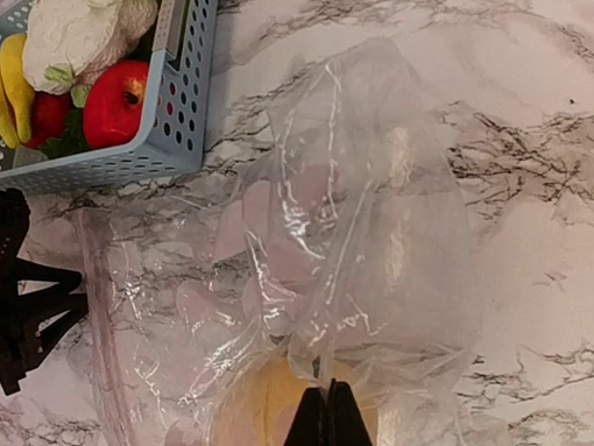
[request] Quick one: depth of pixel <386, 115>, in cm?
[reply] Around 25.6 cm
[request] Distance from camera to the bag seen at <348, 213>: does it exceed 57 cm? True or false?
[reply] False
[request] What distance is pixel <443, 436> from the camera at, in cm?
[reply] Around 21.3 cm
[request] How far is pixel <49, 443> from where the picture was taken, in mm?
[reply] Around 310 mm
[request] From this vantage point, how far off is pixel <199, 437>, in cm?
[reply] Around 26.3 cm
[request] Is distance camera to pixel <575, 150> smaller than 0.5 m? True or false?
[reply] True
